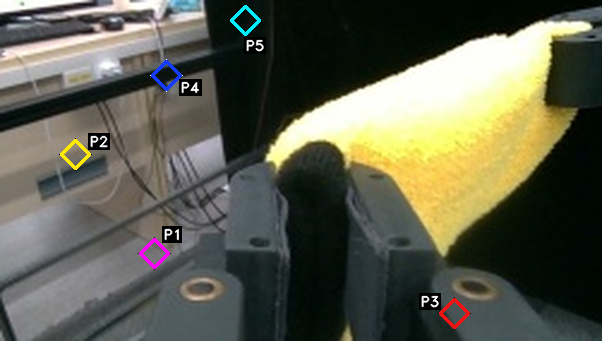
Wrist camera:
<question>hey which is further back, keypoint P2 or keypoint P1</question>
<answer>keypoint P1</answer>
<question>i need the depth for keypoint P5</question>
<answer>4.6 feet</answer>
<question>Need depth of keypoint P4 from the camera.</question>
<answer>3.8 feet</answer>
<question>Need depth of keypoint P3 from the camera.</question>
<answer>0.2 feet</answer>
